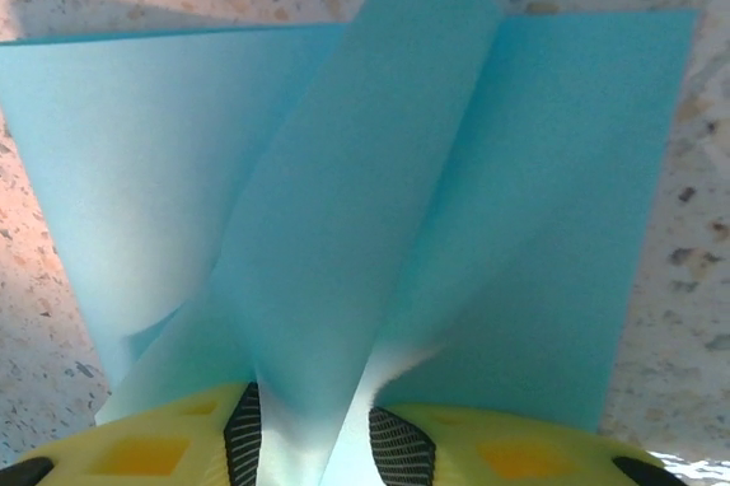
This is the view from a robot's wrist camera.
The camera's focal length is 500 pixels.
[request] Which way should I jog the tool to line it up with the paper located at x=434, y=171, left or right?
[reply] right
